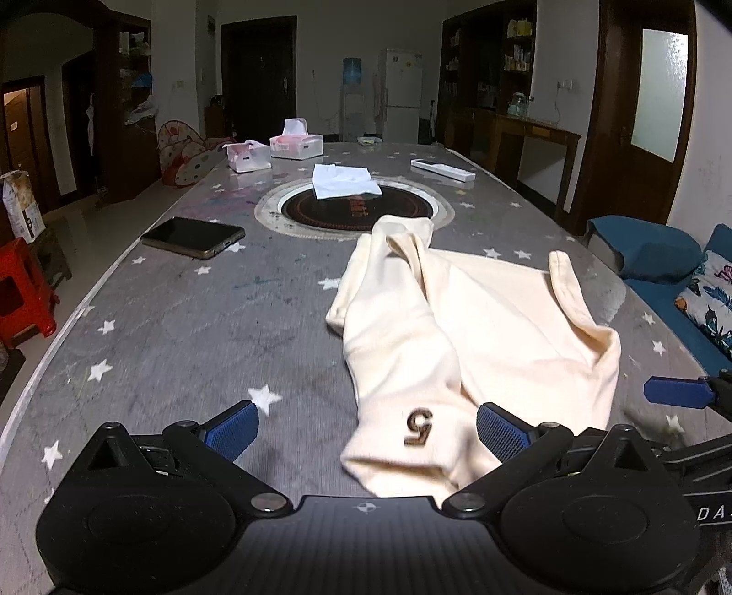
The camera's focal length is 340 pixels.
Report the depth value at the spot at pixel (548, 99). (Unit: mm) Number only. 2058
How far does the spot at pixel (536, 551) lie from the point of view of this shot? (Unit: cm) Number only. 4.2
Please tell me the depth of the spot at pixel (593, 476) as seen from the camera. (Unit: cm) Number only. 5.8
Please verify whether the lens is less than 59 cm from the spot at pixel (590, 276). yep
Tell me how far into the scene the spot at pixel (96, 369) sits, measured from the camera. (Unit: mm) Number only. 221
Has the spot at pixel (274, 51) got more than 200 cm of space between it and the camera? yep
